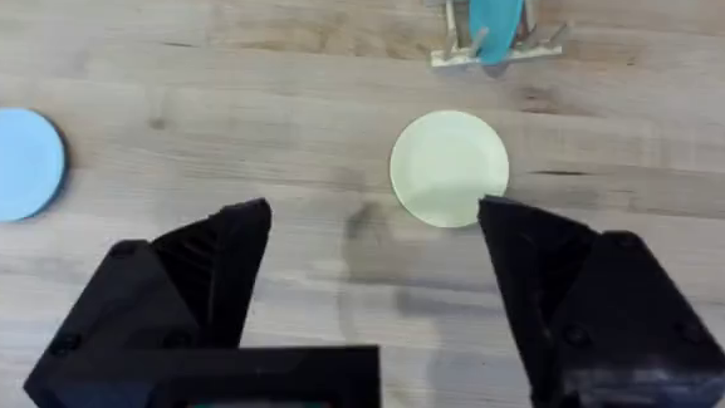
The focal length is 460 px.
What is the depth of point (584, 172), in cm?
45.0
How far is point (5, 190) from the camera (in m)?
0.46
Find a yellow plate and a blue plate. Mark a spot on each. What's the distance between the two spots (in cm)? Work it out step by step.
Yellow plate: pixel (449, 167), depth ≈ 44.7 cm
Blue plate: pixel (11, 163), depth ≈ 46.3 cm
Offset across the image ≈ 43.9 cm
Depth offset = 46.3 − 44.7 = 1.6 cm
Straight-line distance = √(offset across the image² + depth offset²) = √(43.9² + 1.6²) = 43.9 cm
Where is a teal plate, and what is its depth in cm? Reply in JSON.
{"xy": [496, 4], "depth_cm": 39.3}
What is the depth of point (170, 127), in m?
0.47
